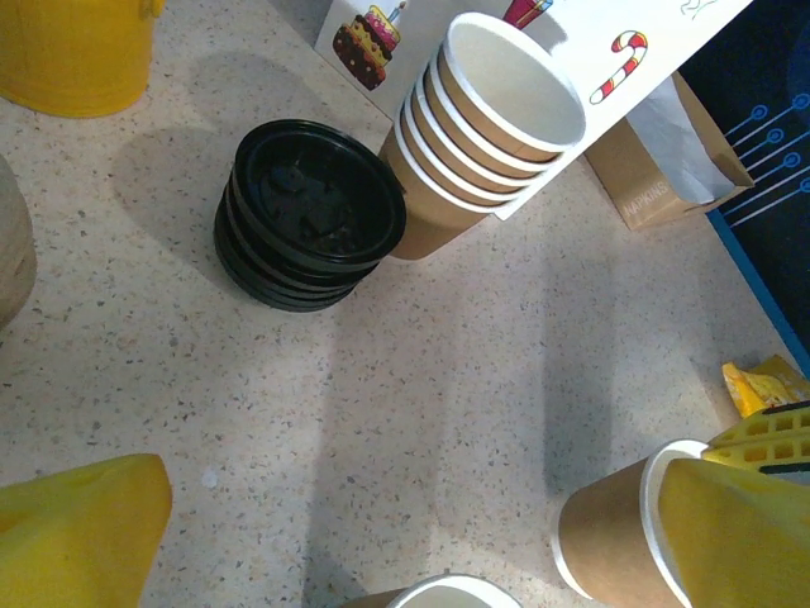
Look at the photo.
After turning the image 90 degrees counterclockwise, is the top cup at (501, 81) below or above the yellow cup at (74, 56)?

Above

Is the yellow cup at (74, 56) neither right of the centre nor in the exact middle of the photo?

Yes

